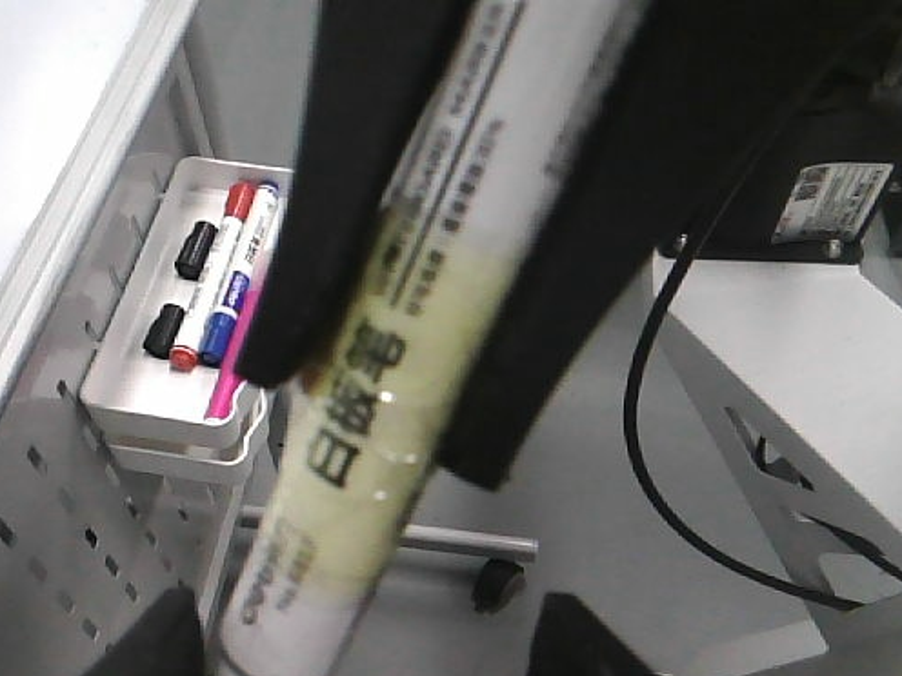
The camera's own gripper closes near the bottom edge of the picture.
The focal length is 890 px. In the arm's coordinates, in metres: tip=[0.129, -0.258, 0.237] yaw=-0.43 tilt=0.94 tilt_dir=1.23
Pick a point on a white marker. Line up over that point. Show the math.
White marker: at (351, 457)
Going straight down, the gripper lands at: (365, 654)
Offset right in the image ≈ 0.000 m
Offset up in the image ≈ 0.011 m
Image right, in the arm's axes = (cos(yaw), sin(yaw)) = (cos(-0.43), sin(-0.43)) = (0.909, -0.417)
Image up, in the arm's axes = (-sin(yaw), cos(yaw)) = (0.417, 0.909)
Move = offset right * image right + offset up * image up = 0.000 * (0.909, -0.417) + 0.011 * (0.417, 0.909) = (0.005, 0.010) m
New position = tip + move = (0.129, -0.258) + (0.005, 0.010) = (0.134, -0.248) m
Distance to move = sqrt(0.005^2 + 0.010^2) = 0.011 m
Lined up to begin with (within 0.02 m)? 0.011 < 0.02, so yes
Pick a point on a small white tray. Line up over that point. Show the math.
Small white tray: at (159, 386)
Going straight down, the gripper lands at: (365, 654)
Offset right in the image ≈ -0.148 m
Offset up in the image ≈ 0.249 m
Image right, in the arm's axes = (cos(yaw), sin(yaw)) = (cos(-0.43), sin(-0.43)) = (0.909, -0.417)
Image up, in the arm's axes = (-sin(yaw), cos(yaw)) = (0.417, 0.909)
Move = offset right * image right + offset up * image up = -0.148 * (0.909, -0.417) + 0.249 * (0.417, 0.909) = (-0.031, 0.288) m
New position = tip + move = (0.129, -0.258) + (-0.031, 0.288) = (0.098, 0.030) m
Distance to move = sqrt((-0.031)^2 + 0.288^2) = 0.290 m
Lined up to begin with (within 0.02 m)? 0.290 >= 0.02, so no
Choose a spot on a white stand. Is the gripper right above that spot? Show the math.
White stand: at (804, 402)
Going straight down, the gripper lands at: (365, 654)
Offset right in the image ≈ 0.189 m
Offset up in the image ≈ 0.209 m
Image right, in the arm's axes = (cos(yaw), sin(yaw)) = (cos(-0.43), sin(-0.43)) = (0.909, -0.417)
Image up, in the arm's axes = (-sin(yaw), cos(yaw)) = (0.417, 0.909)
Move = offset right * image right + offset up * image up = 0.189 * (0.909, -0.417) + 0.209 * (0.417, 0.909) = (0.259, 0.111) m
New position = tip + move = (0.129, -0.258) + (0.259, 0.111) = (0.388, -0.147) m
Distance to move = sqrt(0.259^2 + 0.111^2) = 0.282 m
Lined up (within 0.02 m)? 0.282 >= 0.02, so no
